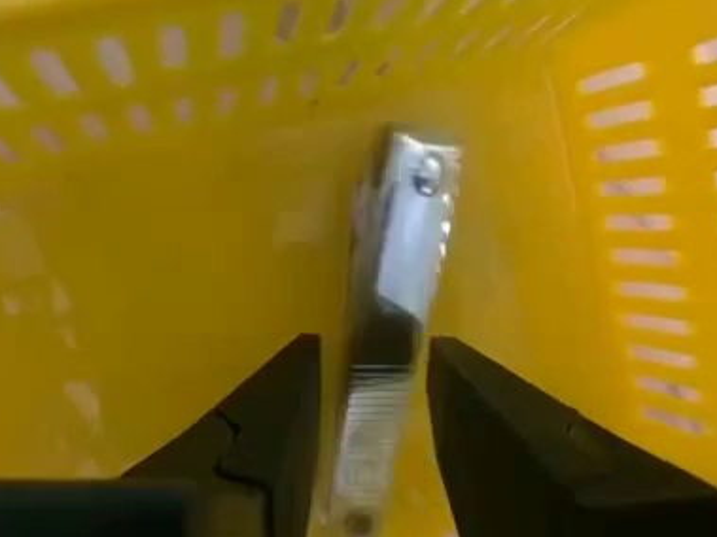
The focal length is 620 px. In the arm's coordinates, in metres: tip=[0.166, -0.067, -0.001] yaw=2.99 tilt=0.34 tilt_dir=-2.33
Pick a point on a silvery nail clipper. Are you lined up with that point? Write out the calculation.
Silvery nail clipper: at (388, 318)
Spot straight below the gripper: (387, 357)
Offset right in the picture ~ -0.001 m
Offset up in the picture ~ 0.008 m
Picture right, in the arm's axes = (cos(yaw), sin(yaw)) = (cos(2.99), sin(2.99)) = (-0.989, 0.151)
Picture up, in the arm's axes = (-sin(yaw), cos(yaw)) = (-0.151, -0.989)
Move = offset right * picture right + offset up * picture up = -0.001 * (-0.989, 0.151) + 0.008 * (-0.151, -0.989) = (0.000, -0.008) m
New position = tip + move = (0.166, -0.067) + (0.000, -0.008) = (0.166, -0.075) m
Length of the move = sqrt(0.000**2 + (-0.008)**2) = 0.008 m
Lined up (within 0.02 m)? 0.008 < 0.02, so yes
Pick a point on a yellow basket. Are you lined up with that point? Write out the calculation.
Yellow basket: at (712, 193)
Spot straight below the gripper: (387, 357)
Offset right in the picture ~ 0.055 m
Offset up in the picture ~ 0.029 m
Picture right, in the arm's axes = (cos(yaw), sin(yaw)) = (cos(2.99), sin(2.99)) = (-0.989, 0.151)
Picture up, in the arm's axes = (-sin(yaw), cos(yaw)) = (-0.151, -0.989)
Move = offset right * picture right + offset up * picture up = 0.055 * (-0.989, 0.151) + 0.029 * (-0.151, -0.989) = (-0.059, -0.020) m
New position = tip + move = (0.166, -0.067) + (-0.059, -0.020) = (0.107, -0.087) m
Length of the move = sqrt((-0.059)**2 + (-0.020)**2) = 0.062 m
Lined up (within 0.02 m)? 0.062 >= 0.02, so no
